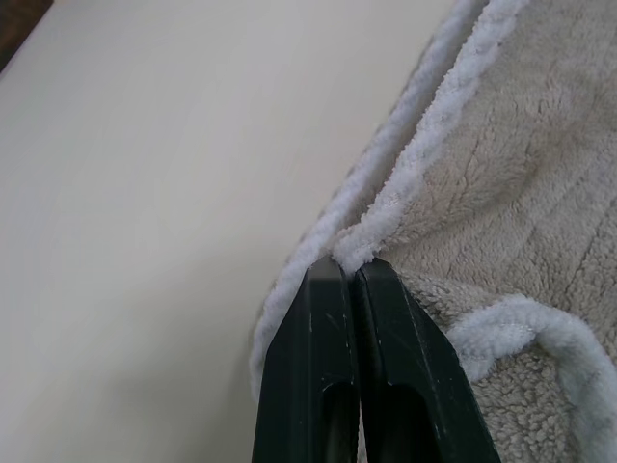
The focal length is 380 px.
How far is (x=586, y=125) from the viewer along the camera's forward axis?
94mm

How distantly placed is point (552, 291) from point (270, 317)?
0.224ft

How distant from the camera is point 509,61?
101 mm

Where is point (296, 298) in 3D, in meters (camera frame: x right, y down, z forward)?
(-0.002, 0.013, 0.073)

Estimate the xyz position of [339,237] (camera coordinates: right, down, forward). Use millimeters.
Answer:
(7, 1, 92)

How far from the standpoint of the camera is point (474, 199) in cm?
9.4

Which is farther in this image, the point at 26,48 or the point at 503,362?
the point at 26,48

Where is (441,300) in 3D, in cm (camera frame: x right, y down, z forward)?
(2.9, 1.5, 8.3)

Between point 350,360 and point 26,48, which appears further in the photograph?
point 26,48

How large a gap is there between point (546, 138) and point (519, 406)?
2.51 inches

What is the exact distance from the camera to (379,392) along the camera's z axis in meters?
0.060

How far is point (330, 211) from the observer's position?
0.360 feet

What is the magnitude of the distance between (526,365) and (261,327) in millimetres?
66

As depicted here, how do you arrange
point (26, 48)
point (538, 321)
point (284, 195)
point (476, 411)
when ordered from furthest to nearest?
1. point (26, 48)
2. point (284, 195)
3. point (538, 321)
4. point (476, 411)

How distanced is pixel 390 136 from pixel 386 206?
30 mm

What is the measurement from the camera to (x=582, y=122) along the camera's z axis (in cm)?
9.4

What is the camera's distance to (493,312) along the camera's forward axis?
0.257 ft

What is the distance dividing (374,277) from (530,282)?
38 mm

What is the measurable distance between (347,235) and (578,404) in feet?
0.184

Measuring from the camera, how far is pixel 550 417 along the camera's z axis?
72 mm

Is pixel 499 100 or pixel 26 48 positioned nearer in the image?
pixel 499 100

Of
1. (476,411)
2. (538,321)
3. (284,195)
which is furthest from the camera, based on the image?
(284,195)

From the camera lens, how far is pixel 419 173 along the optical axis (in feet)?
0.310
